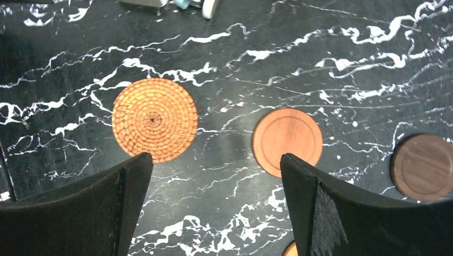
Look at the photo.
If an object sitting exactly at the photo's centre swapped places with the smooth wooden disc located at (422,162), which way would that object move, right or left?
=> Right
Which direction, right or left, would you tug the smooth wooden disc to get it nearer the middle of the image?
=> Left
